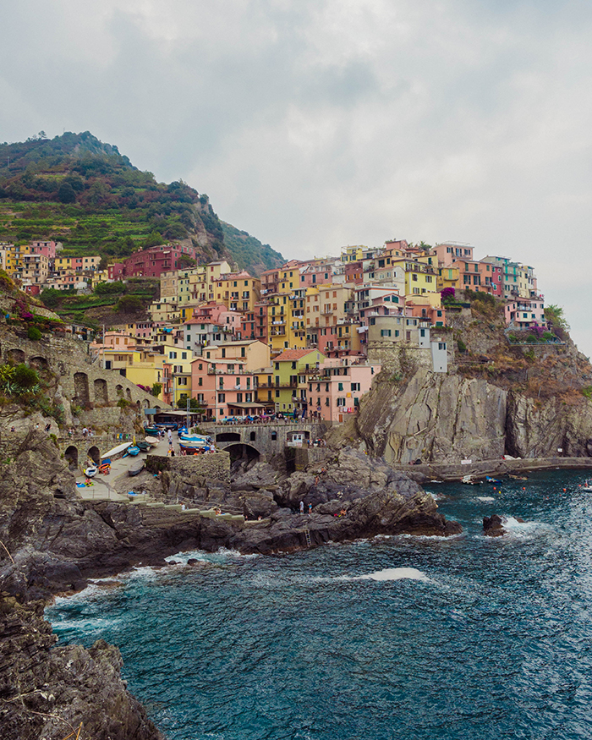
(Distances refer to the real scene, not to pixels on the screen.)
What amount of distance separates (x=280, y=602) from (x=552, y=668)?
46.6 feet

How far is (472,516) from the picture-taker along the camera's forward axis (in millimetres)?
50656

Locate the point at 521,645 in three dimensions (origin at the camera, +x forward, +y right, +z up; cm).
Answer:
(2673, 1132, -1384)

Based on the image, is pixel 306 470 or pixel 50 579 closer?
pixel 50 579

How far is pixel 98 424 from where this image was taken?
5356 cm

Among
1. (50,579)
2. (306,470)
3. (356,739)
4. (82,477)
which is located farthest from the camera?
(306,470)

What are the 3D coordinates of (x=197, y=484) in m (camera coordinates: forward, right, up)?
(48.12, -8.91, -10.32)

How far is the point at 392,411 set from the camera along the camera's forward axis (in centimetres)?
6962

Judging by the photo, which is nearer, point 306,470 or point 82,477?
point 82,477

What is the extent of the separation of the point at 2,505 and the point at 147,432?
24694mm

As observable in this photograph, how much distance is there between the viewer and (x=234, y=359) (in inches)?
3066

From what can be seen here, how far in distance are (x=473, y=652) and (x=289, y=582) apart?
1200 cm

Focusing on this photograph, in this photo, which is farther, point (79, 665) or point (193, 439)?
point (193, 439)

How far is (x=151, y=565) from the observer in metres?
36.2

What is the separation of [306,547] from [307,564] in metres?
3.78

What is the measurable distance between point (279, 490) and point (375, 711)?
30.1 meters

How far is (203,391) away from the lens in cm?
7125

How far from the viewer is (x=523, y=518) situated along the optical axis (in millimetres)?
50000

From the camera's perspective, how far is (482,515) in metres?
51.1

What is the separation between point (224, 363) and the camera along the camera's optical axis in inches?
2926

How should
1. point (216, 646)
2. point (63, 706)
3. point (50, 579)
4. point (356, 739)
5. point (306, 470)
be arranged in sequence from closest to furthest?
point (63, 706)
point (356, 739)
point (216, 646)
point (50, 579)
point (306, 470)

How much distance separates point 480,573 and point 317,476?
786 inches

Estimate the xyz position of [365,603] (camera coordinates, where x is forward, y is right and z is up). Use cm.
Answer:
(3098, 406, -1358)
